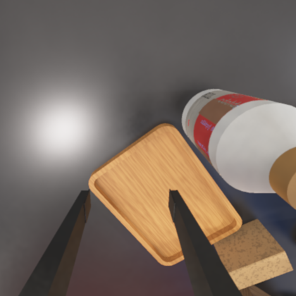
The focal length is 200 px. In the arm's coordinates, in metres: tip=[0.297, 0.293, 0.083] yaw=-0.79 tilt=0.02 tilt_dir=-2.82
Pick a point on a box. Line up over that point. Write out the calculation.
Box: pixel (252, 255)
Going straight down, the gripper lands at: (130, 156)
Error right in the picture ≈ 0.135 m
Error up in the picture ≈ -0.101 m
Picture right, in the arm's axes = (cos(yaw), sin(yaw)) = (cos(-0.79), sin(-0.79)) = (0.704, -0.710)
Picture up, in the arm's axes = (-sin(yaw), cos(yaw)) = (0.710, 0.704)
Move = error right * picture right + error up * picture up = 0.135 * (0.704, -0.710) + (-0.101) * (0.710, 0.704) = (0.023, -0.167) m
New position = tip + move = (0.297, 0.293) + (0.023, -0.167) = (0.320, 0.126) m
Length of the move = sqrt(0.023^2 + (-0.167)^2) = 0.169 m
Lined up before the move (within 0.02 m)? 0.169 >= 0.02, so no
